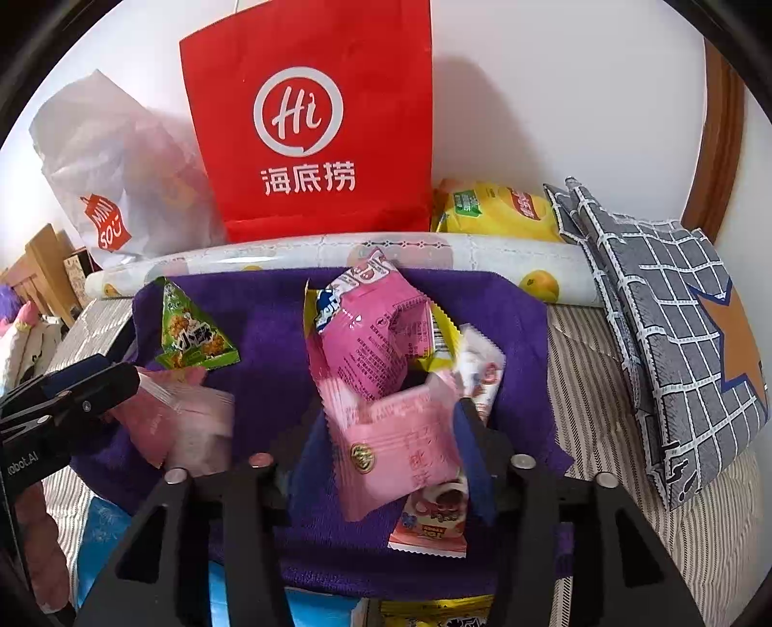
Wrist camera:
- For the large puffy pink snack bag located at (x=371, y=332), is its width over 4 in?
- nope
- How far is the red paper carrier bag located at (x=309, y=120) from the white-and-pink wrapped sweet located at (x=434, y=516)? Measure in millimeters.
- 283 mm
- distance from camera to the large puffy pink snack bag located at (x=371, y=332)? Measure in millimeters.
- 146 mm
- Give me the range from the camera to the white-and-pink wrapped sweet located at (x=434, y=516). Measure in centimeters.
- 11.9 cm
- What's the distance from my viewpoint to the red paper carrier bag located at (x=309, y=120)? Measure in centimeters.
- 19.3 cm
